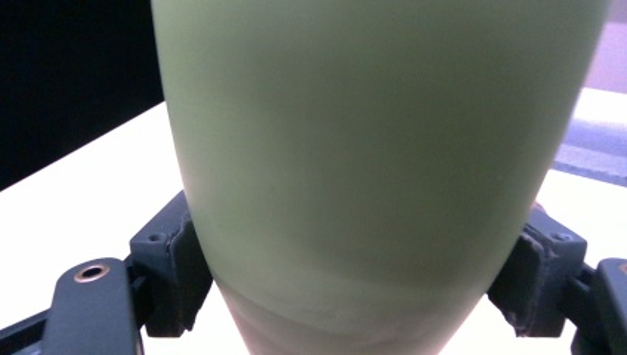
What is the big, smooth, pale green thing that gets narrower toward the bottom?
It looks like a tapered cup or a similar container.

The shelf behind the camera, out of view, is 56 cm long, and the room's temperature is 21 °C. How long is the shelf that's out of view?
The shelf is 56 cm long.

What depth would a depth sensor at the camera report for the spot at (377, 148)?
43 mm

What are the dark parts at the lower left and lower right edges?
The gripper's fingers

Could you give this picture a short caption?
Close-up from a robot gripper's camera

